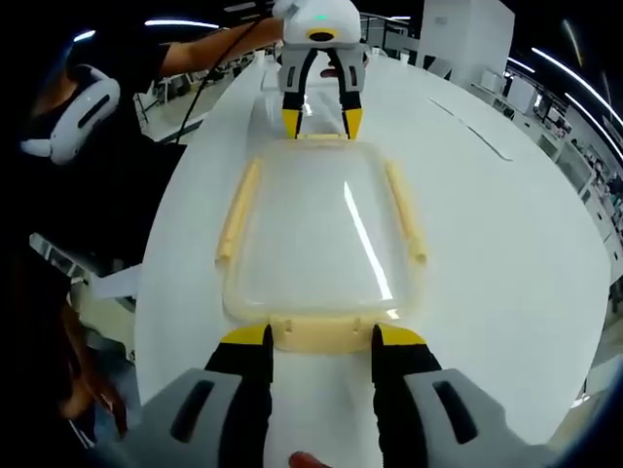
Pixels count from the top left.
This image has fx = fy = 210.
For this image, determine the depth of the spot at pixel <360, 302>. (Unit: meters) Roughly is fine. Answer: 0.13 m
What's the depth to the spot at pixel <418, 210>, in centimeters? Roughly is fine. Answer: 18 cm
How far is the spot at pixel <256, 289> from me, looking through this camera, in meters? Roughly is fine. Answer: 0.14 m
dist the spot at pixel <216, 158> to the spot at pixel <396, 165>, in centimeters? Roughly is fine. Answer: 23 cm
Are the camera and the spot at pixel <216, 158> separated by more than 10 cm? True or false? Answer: true
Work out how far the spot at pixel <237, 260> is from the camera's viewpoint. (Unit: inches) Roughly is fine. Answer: 6 in
